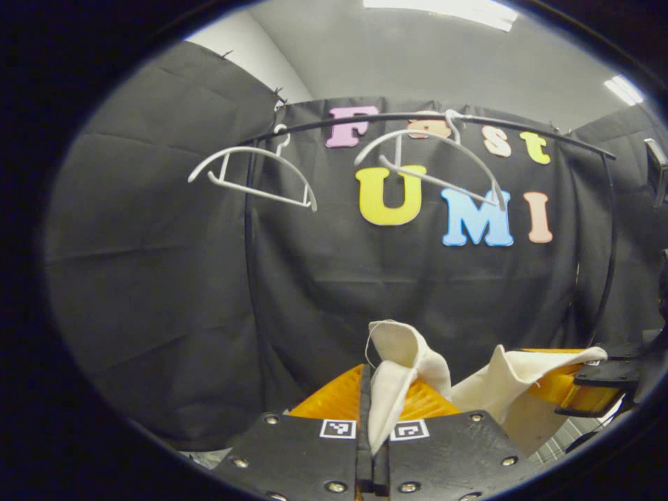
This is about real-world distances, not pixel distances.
### Please give distance of pixel (208, 295) from pixel (525, 276).
134.2 centimeters

### Camera-to-pixel (186, 298) range?
66.3 centimeters

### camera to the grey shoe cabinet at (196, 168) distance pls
no grey shoe cabinet visible

### Point to a black rail, then give the depth in centimeters.
(520, 128), 27.1 centimeters

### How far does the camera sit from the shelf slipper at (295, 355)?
shelf slipper not visible

